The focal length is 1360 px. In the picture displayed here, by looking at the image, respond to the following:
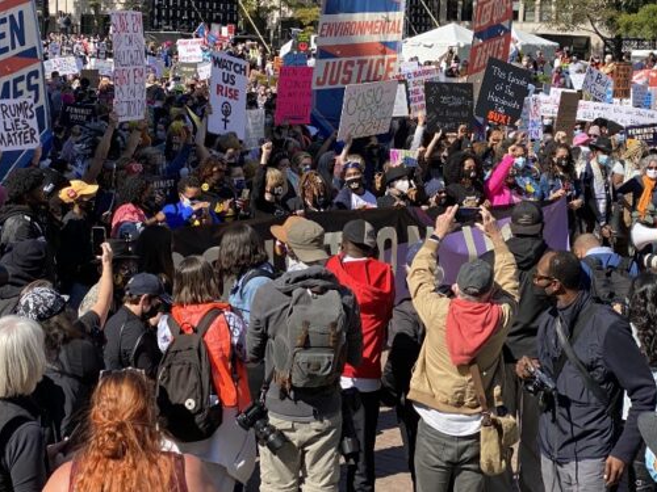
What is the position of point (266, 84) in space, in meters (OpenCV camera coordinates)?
(-1.39, -3.61, 30.48)

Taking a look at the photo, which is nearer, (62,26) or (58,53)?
(58,53)

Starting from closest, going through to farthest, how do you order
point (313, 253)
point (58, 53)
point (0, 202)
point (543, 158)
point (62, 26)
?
point (313, 253) < point (0, 202) < point (543, 158) < point (58, 53) < point (62, 26)

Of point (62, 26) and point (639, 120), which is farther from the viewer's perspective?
point (62, 26)

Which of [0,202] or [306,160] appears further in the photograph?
[306,160]

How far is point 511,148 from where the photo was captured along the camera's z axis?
13.4 meters

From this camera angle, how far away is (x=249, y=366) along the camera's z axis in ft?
23.6

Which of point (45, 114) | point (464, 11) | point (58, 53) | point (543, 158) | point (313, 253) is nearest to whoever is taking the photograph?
point (313, 253)

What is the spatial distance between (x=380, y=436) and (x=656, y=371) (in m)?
2.95

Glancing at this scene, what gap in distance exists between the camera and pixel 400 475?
26.6 feet

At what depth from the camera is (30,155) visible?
11.0 metres

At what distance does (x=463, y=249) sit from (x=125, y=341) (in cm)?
345

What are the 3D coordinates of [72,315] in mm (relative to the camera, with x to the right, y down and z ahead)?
(-1081, 295, 5796)

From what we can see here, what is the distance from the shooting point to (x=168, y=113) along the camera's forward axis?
2027 centimetres

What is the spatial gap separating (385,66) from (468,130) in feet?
4.22

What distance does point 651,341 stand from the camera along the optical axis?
621 centimetres

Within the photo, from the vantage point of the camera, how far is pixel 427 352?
6.46 meters

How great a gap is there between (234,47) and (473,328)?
124ft

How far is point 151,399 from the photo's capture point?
14.2ft

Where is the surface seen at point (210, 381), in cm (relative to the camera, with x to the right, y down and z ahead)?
(-53, 61, 611)

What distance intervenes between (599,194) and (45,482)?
1012 centimetres

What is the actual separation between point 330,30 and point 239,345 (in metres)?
9.74

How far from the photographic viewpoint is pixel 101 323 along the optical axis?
6456 millimetres
